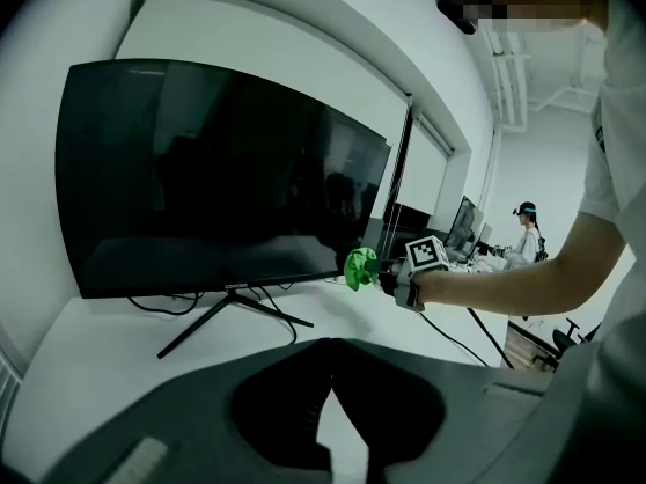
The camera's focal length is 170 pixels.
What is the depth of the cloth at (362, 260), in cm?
46.5
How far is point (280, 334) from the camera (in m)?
0.363
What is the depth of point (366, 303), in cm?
55.2
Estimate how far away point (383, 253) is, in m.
1.214
